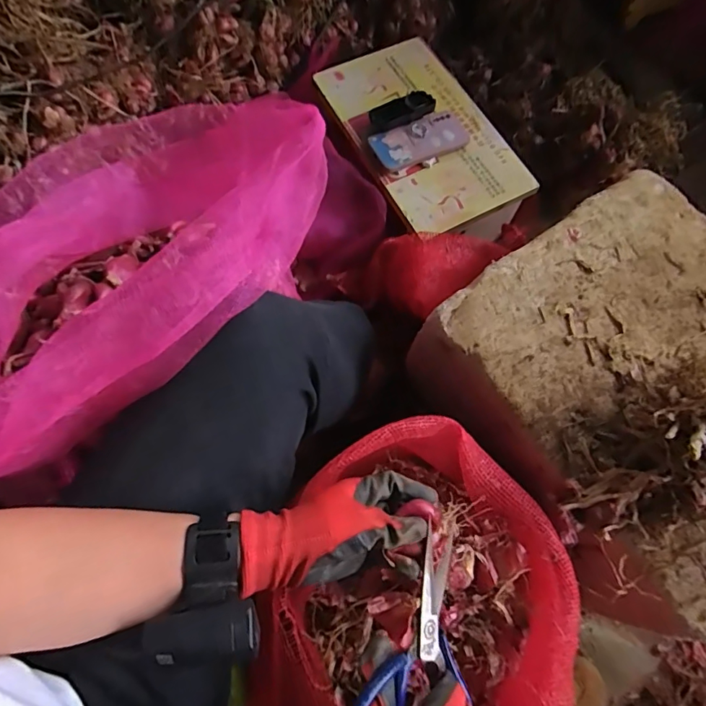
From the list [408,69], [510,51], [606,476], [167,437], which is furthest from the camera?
[510,51]

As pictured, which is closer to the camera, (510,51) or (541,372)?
(541,372)

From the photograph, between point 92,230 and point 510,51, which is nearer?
point 92,230

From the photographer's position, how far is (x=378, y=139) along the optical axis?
80.0cm

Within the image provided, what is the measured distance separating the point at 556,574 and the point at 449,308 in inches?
12.08

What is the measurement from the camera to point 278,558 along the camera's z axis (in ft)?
1.119

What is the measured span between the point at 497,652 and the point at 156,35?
42.73 inches

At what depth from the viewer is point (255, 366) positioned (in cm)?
37.0

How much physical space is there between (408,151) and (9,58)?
26.25 inches

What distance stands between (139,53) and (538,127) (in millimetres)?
767

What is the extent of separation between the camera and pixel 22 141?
30.03 inches

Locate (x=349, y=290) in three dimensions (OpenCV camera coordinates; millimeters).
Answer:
(-7, -108, 816)

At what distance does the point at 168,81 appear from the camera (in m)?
0.859

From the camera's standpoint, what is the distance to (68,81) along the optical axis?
75.5 cm

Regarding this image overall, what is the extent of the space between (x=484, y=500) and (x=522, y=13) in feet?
3.674

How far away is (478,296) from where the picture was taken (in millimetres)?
584

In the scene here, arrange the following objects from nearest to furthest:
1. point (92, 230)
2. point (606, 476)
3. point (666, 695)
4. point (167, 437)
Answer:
point (167, 437), point (92, 230), point (606, 476), point (666, 695)

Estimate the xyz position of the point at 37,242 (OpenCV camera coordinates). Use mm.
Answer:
(-257, -90, 386)

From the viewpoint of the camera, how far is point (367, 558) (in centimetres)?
39.7

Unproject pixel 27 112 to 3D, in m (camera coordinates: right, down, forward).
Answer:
(-0.513, -0.378, 0.744)

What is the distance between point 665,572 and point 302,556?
1.299 ft

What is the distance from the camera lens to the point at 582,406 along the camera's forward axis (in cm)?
53.5

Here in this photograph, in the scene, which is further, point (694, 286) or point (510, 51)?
point (510, 51)
